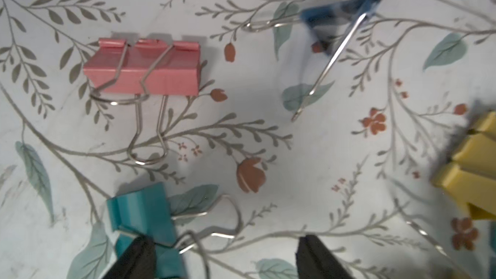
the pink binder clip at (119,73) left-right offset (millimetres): left by 47
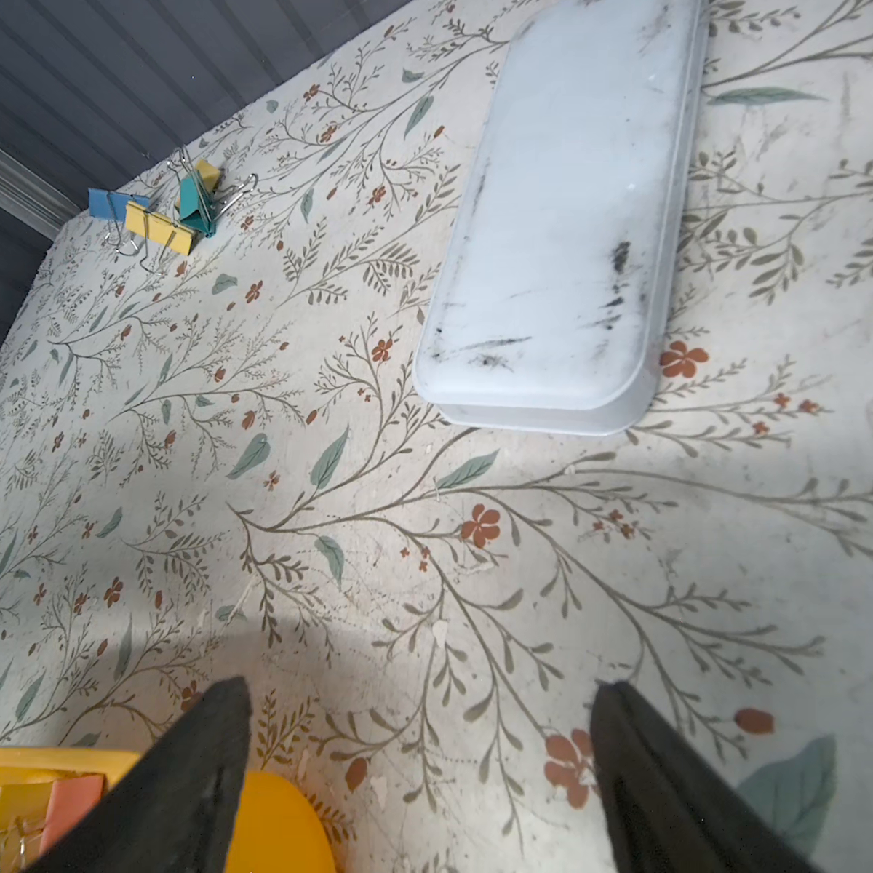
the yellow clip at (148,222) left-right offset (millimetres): left by 229
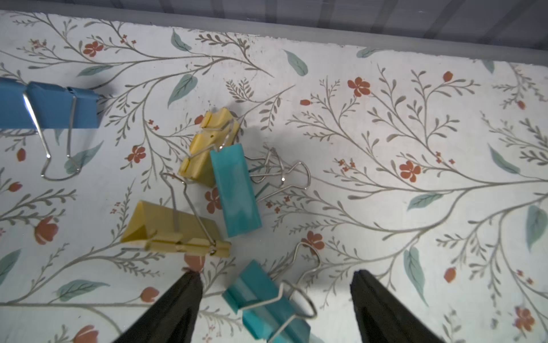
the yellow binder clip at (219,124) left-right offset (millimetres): left by 36
